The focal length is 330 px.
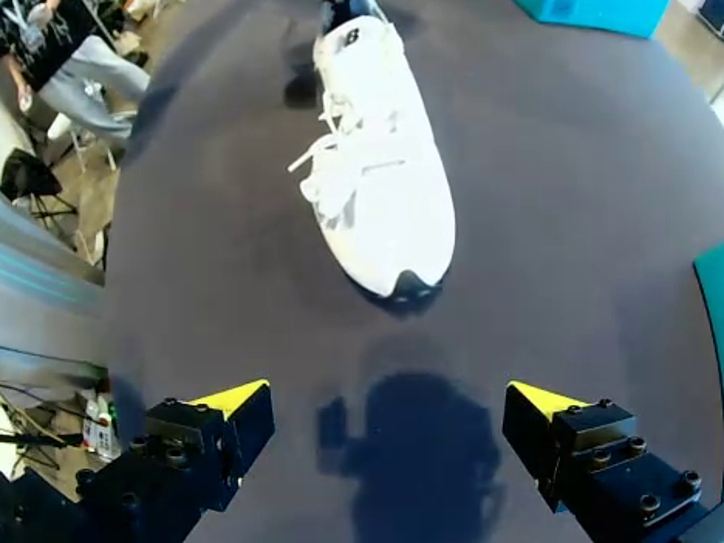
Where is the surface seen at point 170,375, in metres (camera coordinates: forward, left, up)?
(0.255, 0.180, -0.095)

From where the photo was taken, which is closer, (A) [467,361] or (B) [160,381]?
(A) [467,361]

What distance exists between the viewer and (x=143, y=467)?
5.3 centimetres

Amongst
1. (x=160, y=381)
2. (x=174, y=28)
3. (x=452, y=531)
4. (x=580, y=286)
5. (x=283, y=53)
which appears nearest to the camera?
(x=452, y=531)

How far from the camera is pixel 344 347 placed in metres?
0.24

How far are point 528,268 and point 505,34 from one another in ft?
1.13

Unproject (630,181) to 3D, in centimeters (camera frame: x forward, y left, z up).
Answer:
(24.8, -28.1, 9.6)

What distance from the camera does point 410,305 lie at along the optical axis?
0.807 feet

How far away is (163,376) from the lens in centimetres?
25.5

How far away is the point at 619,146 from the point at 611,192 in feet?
0.25

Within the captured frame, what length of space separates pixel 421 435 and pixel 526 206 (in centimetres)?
21.0

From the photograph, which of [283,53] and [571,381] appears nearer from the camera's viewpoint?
[571,381]

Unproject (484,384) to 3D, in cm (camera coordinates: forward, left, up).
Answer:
(22.1, -9.1, -8.5)

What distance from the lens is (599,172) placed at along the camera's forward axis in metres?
0.26

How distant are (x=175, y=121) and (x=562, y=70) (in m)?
0.52

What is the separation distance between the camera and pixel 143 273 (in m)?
0.29

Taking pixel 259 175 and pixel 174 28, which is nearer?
pixel 259 175

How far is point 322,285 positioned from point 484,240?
0.14m

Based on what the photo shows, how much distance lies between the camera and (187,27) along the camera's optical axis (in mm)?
460

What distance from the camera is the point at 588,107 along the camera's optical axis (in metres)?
0.28

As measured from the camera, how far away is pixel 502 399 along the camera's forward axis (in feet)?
0.71

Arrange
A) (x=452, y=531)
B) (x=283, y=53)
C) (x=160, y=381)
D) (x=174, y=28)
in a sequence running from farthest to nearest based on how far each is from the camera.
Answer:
(x=174, y=28), (x=283, y=53), (x=160, y=381), (x=452, y=531)

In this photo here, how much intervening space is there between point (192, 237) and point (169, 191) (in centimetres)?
8.1
